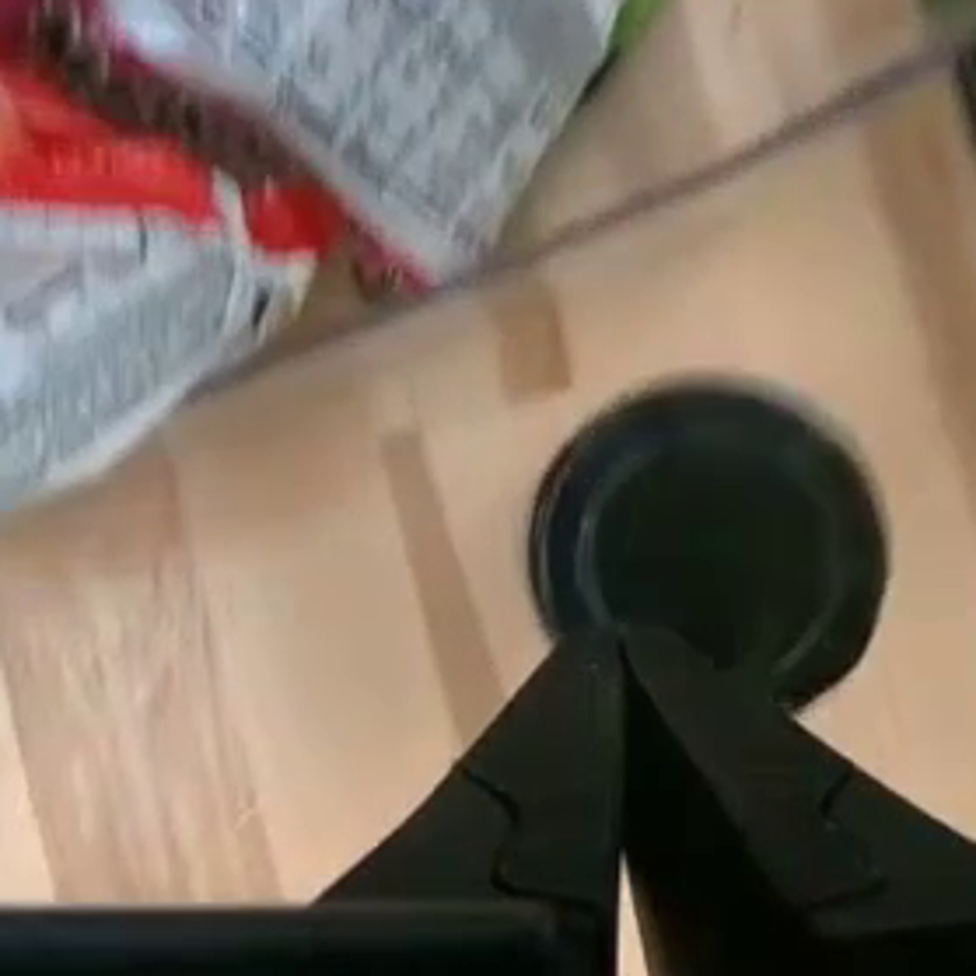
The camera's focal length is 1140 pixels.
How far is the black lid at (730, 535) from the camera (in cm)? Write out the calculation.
Real size: about 4.3 cm
Edge pixels: (547, 479), (882, 582)
Size in pixels = sqrt((882 - 547)^2 + (582 - 479)^2) = 350 px
Distance from the camera = focal length * real size / size in pixels = 1140 * 4.3 / 350 = 14.0 cm
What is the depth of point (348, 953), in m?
0.035
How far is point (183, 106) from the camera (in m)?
0.172
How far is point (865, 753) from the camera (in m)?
0.241
